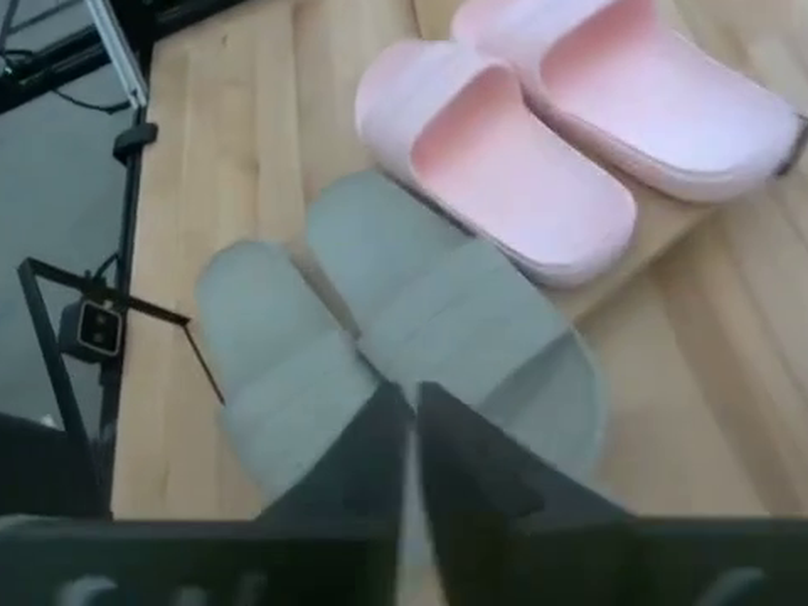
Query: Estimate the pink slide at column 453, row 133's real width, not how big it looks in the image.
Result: 8.6 cm
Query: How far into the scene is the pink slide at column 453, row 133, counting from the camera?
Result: 37.0 cm
